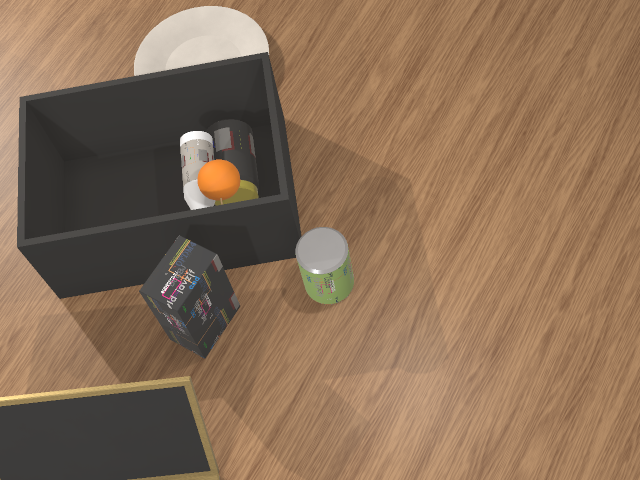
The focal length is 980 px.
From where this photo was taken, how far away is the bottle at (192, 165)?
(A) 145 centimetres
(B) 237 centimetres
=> (A) 145 centimetres
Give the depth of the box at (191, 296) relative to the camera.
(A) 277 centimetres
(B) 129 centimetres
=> (B) 129 centimetres
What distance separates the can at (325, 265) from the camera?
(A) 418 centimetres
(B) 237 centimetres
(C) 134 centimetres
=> (C) 134 centimetres
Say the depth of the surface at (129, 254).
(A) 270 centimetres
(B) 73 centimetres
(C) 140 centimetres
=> (C) 140 centimetres
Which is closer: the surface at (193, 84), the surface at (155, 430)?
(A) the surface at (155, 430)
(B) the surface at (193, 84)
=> (A) the surface at (155, 430)
